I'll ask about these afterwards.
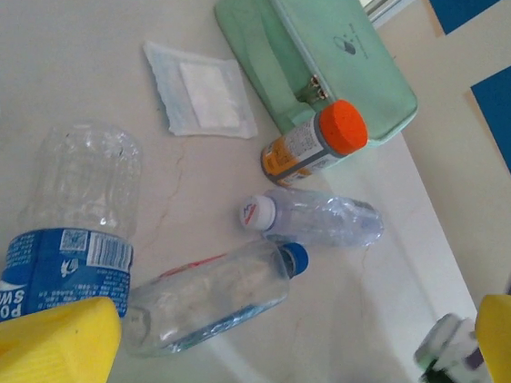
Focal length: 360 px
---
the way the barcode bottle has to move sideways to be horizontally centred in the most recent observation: right.
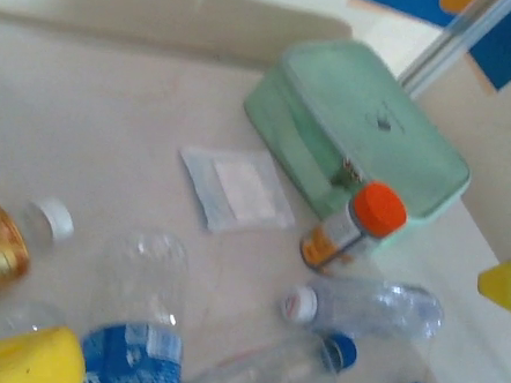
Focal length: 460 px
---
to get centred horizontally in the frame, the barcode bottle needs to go right.
